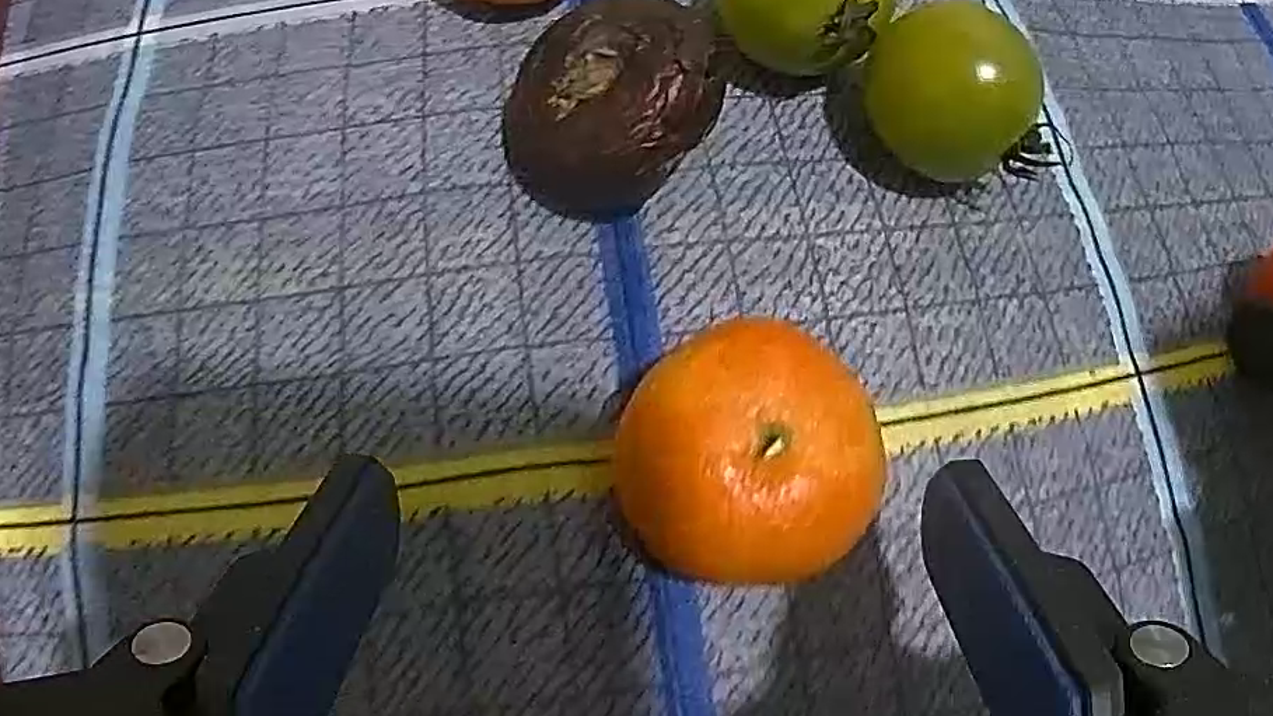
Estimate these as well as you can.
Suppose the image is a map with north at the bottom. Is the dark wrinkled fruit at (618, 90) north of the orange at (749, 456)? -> no
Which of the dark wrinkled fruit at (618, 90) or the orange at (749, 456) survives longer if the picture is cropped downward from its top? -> the orange
